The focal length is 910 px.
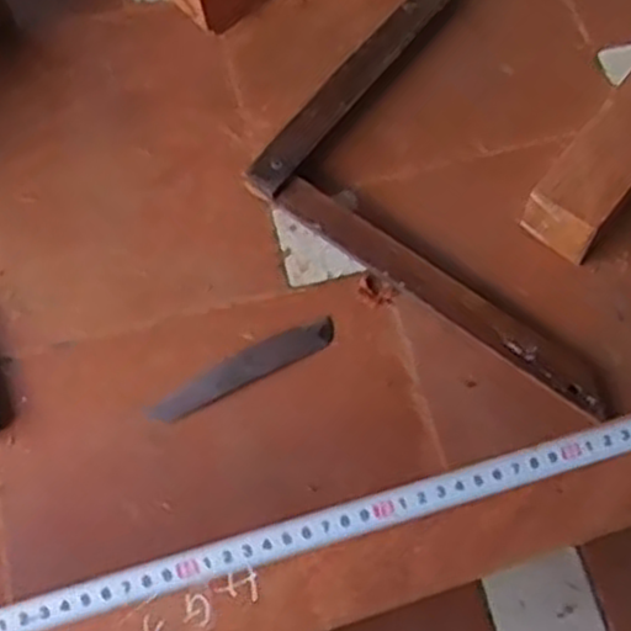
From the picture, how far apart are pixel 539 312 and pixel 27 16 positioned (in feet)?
1.656

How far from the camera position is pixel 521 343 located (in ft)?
2.133

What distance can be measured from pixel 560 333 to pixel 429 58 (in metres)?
0.279

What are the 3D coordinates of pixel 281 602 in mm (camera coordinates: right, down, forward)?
(-18, 153, 495)

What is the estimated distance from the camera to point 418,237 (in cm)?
68.1

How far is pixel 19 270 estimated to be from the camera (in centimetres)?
70.3

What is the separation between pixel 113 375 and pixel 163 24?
321 millimetres

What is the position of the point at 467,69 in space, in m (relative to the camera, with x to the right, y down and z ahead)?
(0.130, -0.210, 0.763)

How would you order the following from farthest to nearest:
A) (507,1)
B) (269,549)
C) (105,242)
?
(507,1) → (105,242) → (269,549)

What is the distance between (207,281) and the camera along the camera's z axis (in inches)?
26.96

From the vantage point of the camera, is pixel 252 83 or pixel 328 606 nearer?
pixel 328 606

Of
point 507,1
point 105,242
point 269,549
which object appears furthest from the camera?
point 507,1

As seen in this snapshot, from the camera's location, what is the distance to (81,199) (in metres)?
0.714

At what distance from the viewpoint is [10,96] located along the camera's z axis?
2.507 ft

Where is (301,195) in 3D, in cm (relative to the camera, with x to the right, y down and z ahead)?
(-1.1, -9.4, 70.3)

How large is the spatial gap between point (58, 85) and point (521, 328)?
42.8 cm

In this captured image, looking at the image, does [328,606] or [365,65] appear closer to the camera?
[328,606]

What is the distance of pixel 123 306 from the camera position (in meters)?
0.678

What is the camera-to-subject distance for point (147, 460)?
63.2 cm

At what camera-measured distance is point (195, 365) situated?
662mm

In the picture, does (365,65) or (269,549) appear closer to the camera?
(269,549)

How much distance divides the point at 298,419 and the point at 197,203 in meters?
0.192

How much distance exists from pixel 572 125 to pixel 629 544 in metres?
0.338
